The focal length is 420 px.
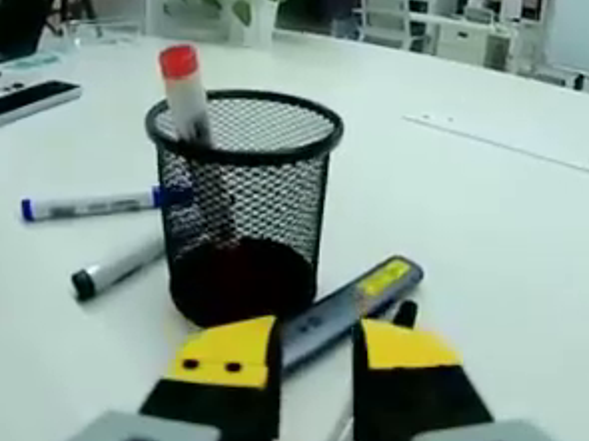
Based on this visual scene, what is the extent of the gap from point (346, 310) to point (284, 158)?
90mm

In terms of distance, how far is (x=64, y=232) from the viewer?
0.836 ft

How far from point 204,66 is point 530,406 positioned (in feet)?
2.350

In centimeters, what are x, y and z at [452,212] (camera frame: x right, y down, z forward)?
(12.3, -0.3, 31.5)

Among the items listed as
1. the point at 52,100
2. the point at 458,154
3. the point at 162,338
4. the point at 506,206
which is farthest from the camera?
the point at 52,100

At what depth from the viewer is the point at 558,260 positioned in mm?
256

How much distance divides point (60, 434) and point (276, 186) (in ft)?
0.458

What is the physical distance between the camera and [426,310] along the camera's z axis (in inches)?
8.72

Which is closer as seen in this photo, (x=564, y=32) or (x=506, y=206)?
(x=506, y=206)

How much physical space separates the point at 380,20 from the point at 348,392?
3580mm

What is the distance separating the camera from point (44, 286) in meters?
0.209

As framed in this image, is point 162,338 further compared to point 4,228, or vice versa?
point 4,228

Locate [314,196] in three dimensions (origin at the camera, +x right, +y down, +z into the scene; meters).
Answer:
(0.008, -0.010, 0.178)

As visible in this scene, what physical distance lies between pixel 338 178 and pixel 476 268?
15.0 centimetres

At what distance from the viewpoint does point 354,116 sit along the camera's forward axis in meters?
0.510

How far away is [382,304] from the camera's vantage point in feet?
0.692

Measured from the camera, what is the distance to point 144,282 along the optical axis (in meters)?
0.227

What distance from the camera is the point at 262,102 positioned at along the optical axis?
218 millimetres

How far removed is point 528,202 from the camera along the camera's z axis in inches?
13.00

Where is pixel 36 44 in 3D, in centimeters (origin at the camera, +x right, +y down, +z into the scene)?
(-57.8, -34.5, 74.0)

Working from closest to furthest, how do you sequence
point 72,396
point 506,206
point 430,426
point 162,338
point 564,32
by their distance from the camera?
point 430,426 < point 72,396 < point 162,338 < point 506,206 < point 564,32

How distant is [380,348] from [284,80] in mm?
619
